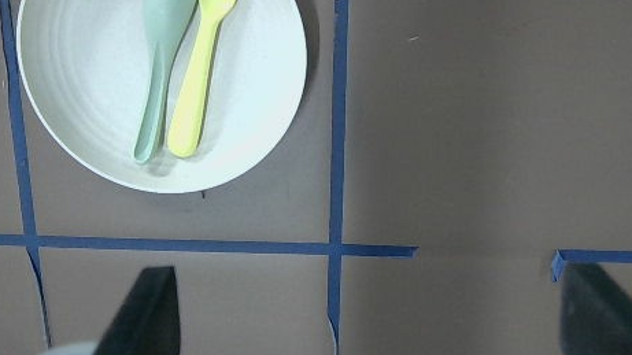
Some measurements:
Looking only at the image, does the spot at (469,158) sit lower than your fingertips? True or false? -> False
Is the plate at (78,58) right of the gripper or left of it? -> Left
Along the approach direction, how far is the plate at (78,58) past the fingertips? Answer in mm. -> 312 millimetres
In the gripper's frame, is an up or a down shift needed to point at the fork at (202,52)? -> Up
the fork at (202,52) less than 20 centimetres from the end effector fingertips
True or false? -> False
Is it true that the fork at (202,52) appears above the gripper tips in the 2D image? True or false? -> True
